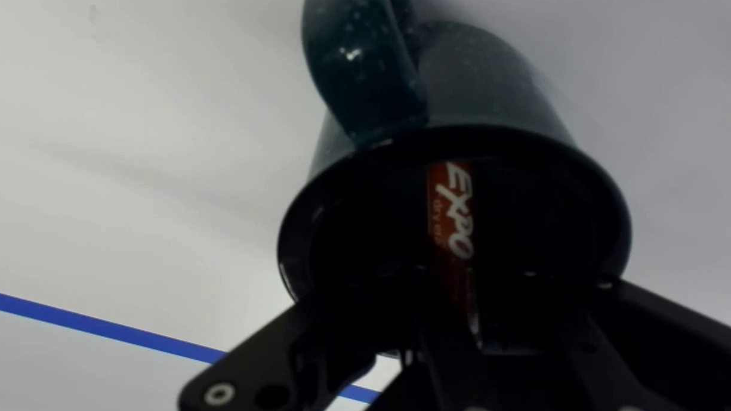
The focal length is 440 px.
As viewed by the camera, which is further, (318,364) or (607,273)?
(607,273)

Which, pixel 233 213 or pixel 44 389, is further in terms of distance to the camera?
pixel 44 389

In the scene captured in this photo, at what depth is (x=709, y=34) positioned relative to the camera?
0.167 metres

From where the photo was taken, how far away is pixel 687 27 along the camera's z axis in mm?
166

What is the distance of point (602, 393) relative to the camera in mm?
74

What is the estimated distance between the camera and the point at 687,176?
210mm

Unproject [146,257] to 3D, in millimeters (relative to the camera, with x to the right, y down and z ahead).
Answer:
(-137, 33, 275)

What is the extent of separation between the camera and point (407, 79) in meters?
0.101

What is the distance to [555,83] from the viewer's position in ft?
0.601

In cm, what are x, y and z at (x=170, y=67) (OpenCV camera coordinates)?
(-8.4, -5.9, 18.9)

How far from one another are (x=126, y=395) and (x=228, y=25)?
376mm

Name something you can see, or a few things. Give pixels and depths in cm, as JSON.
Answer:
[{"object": "marker", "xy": [452, 211], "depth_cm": 13.4}]

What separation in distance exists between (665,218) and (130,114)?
0.272m

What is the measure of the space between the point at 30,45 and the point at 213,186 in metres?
0.096

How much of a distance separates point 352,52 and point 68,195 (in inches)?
8.64

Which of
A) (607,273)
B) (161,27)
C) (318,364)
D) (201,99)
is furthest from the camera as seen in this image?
(201,99)

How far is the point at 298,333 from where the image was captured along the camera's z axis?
0.098m

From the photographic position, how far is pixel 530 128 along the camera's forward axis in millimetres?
102
